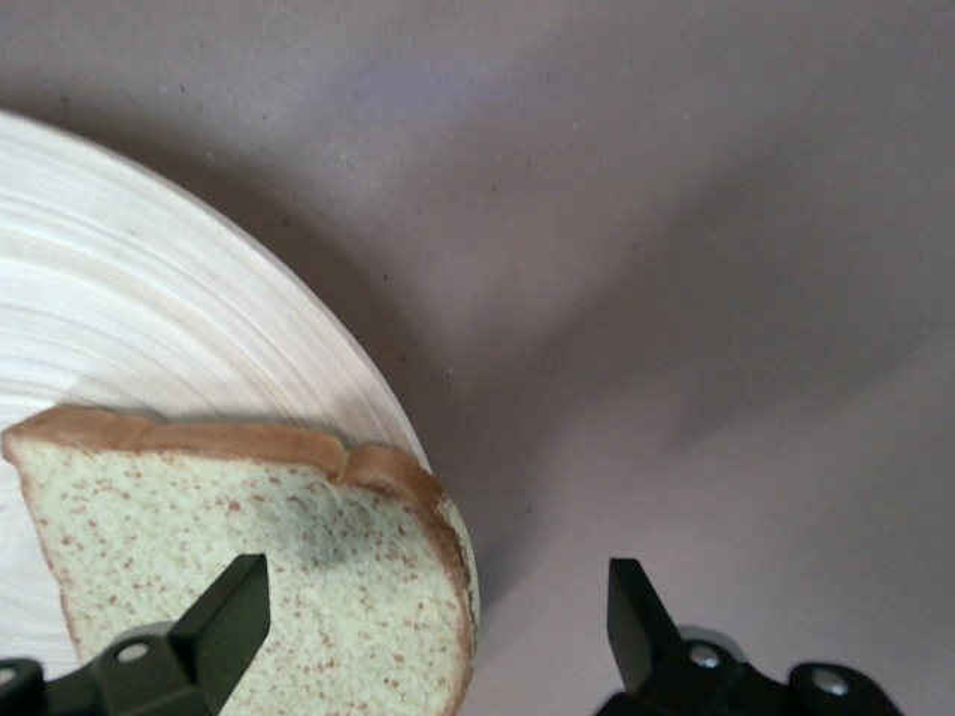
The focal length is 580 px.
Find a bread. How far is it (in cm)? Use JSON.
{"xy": [143, 507], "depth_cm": 16.8}
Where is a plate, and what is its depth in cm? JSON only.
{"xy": [143, 306], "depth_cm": 16.3}
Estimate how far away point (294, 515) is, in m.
0.164
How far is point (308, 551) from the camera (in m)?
0.168
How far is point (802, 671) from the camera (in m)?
0.099
